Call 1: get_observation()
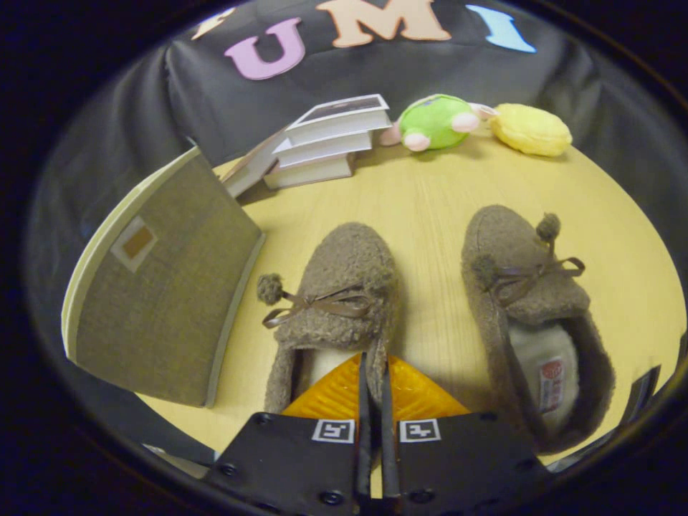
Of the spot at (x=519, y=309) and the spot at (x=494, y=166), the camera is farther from the spot at (x=494, y=166).
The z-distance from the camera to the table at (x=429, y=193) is 291 mm.
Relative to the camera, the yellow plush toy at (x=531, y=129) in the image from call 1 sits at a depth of 255 mm.
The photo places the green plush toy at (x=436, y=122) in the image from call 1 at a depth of 293 mm.
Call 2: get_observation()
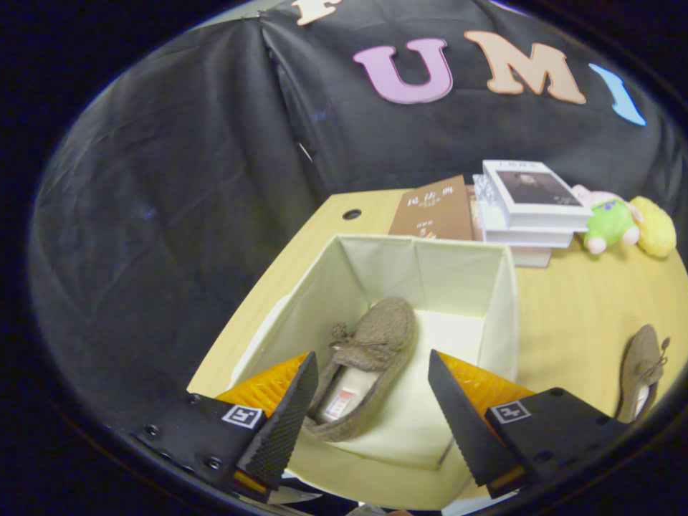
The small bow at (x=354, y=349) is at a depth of 250 mm.
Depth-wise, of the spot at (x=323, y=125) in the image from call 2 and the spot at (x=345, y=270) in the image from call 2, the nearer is the spot at (x=345, y=270) in the image from call 2.
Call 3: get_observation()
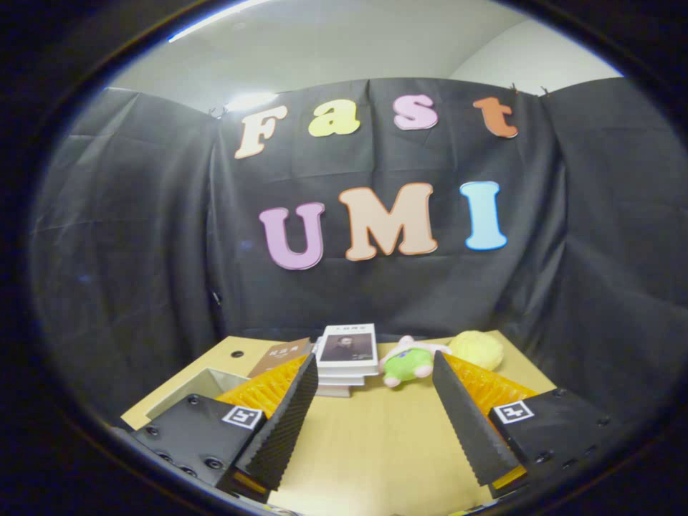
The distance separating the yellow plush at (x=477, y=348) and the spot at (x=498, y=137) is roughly 931 mm.
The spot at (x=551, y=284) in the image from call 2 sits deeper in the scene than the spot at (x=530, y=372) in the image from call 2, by 74 mm.
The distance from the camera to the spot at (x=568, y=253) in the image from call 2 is 294 mm.
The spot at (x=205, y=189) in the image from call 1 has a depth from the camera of 220 mm.
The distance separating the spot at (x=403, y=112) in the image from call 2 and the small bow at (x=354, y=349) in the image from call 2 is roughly 754 mm.
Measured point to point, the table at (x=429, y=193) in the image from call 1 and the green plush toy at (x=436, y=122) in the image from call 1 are 152 mm apart.
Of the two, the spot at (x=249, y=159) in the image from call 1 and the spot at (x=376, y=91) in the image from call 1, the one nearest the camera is the spot at (x=249, y=159) in the image from call 1.
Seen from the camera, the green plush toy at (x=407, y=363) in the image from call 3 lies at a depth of 518 mm.
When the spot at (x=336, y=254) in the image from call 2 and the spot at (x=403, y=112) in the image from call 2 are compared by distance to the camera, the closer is the spot at (x=336, y=254) in the image from call 2.
